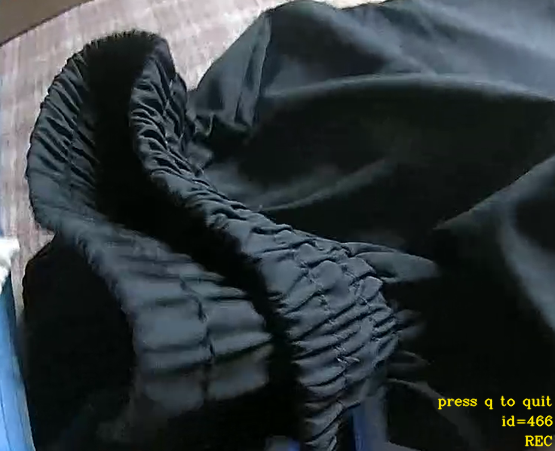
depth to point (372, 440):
8.7 cm.
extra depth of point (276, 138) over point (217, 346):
7.1 cm.
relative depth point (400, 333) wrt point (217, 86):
-6.1 cm.
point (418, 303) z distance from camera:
11.9 cm.
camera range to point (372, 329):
10.9 cm.
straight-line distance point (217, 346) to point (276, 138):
9.0 cm.
